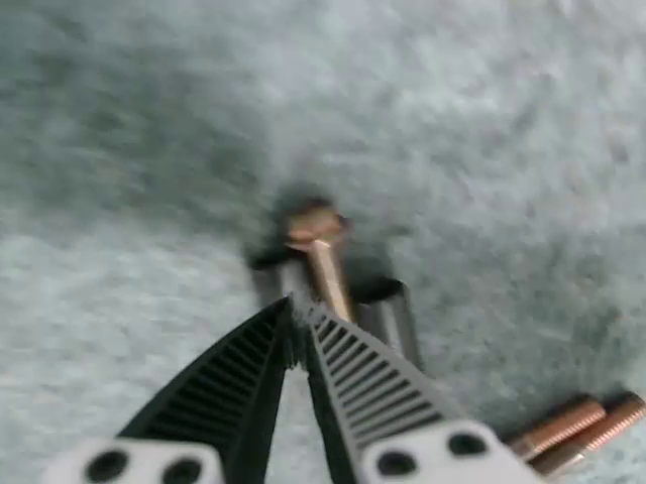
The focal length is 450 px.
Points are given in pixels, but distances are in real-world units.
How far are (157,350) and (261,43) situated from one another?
0.11 meters

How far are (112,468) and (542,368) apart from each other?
0.473 feet

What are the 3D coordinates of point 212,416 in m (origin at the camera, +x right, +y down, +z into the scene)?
(-0.021, 0.034, 0.088)

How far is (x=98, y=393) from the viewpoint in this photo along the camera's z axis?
0.17m

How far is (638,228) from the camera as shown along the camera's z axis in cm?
14.6

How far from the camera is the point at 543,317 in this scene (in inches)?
6.17

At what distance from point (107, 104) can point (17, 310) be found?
3.07 inches

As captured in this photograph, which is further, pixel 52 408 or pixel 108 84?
pixel 52 408

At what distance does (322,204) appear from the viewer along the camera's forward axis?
14.4cm

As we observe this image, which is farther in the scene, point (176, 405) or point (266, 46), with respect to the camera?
point (266, 46)

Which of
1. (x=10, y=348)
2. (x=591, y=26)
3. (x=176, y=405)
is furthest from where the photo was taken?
(x=10, y=348)

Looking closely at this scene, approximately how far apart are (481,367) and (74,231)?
0.478 feet

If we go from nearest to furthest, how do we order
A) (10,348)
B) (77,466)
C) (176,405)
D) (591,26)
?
(77,466) < (176,405) < (591,26) < (10,348)

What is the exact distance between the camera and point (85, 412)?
168 mm

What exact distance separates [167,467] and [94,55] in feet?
0.38

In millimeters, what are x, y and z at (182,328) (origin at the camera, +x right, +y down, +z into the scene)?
(-49, 30, 158)

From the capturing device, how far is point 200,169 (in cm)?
14.1

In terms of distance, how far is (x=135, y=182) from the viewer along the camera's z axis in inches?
5.60

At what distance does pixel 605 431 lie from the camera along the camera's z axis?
16.5 centimetres

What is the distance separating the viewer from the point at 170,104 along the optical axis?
0.14 metres

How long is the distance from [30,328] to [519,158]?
6.72 inches

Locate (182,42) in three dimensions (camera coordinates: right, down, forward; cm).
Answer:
(-4.0, -5.6, 12.9)
